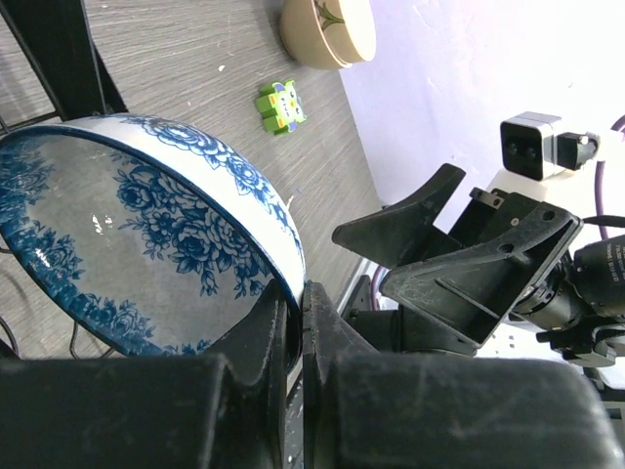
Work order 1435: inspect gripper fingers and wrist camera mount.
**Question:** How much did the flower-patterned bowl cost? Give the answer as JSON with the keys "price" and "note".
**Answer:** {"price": null, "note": "The photo doesn't show what the bowl cost."}

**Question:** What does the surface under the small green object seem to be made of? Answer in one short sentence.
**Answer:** It seems to be wood or a wood-look laminate.

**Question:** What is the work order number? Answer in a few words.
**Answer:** Work order 1435

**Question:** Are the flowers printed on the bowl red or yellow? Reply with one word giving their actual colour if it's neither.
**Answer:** Blue

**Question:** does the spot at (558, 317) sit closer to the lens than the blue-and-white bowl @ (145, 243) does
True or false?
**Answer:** false

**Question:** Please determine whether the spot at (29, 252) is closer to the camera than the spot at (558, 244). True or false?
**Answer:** true

